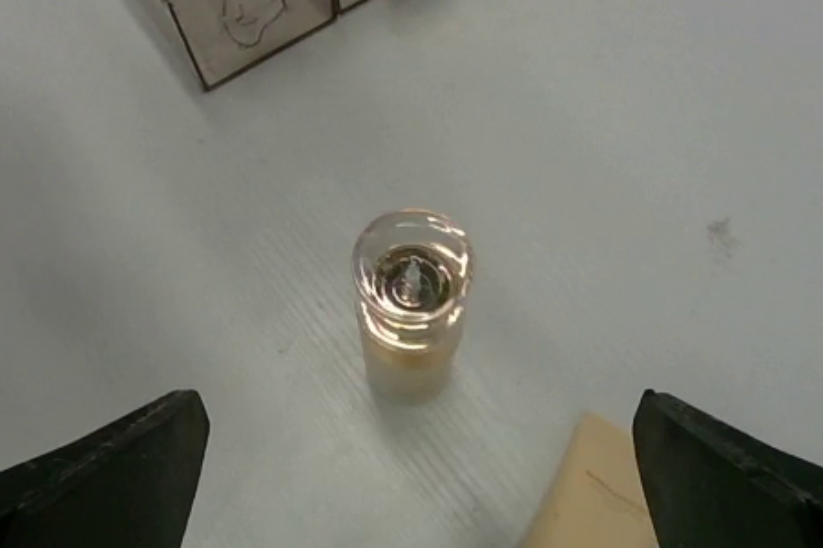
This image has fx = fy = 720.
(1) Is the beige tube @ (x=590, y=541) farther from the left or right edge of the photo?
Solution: Left.
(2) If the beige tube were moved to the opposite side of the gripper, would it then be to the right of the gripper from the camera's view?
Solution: No.
